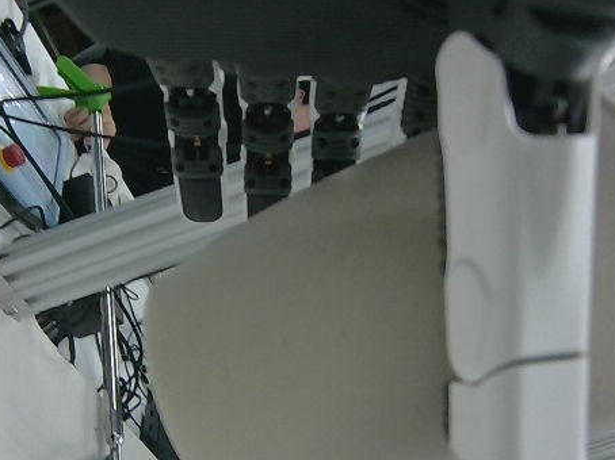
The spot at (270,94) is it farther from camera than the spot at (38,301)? no
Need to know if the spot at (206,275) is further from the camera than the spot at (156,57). yes
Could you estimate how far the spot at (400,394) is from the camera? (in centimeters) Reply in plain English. Estimated at 10.8cm.
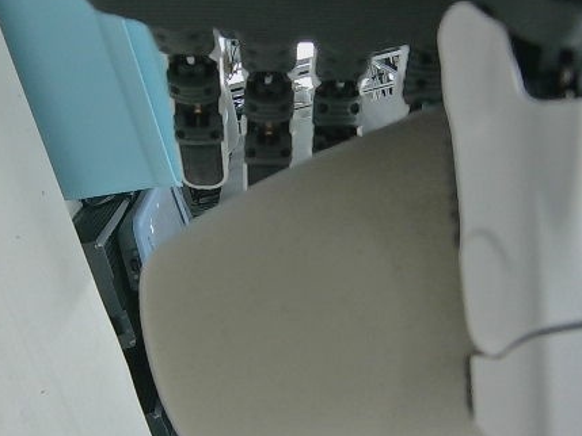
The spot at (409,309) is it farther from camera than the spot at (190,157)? no
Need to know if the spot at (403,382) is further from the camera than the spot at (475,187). yes
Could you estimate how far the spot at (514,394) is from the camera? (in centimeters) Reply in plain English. Estimated at 8.5cm.
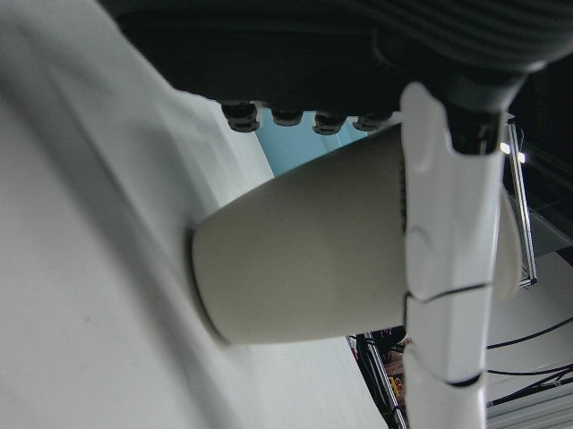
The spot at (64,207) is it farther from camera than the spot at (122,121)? no
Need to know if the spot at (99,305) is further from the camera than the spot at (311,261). no
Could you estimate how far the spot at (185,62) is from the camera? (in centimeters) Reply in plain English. Estimated at 8.4cm.
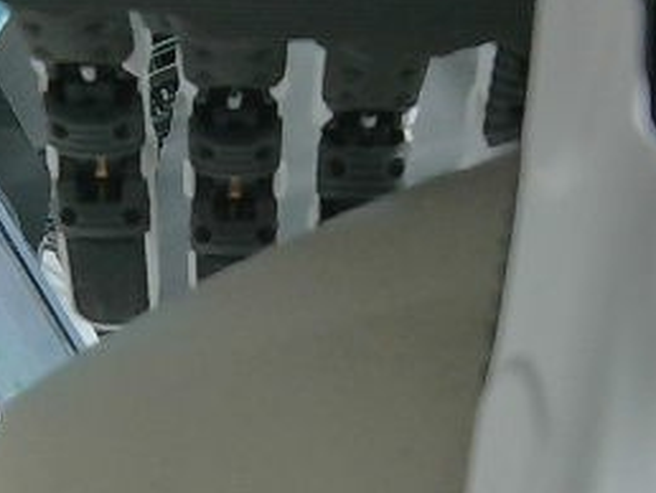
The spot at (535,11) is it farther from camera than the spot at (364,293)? no
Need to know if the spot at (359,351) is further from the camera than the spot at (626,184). yes
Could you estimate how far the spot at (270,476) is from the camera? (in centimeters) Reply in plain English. Estimated at 11.1cm.
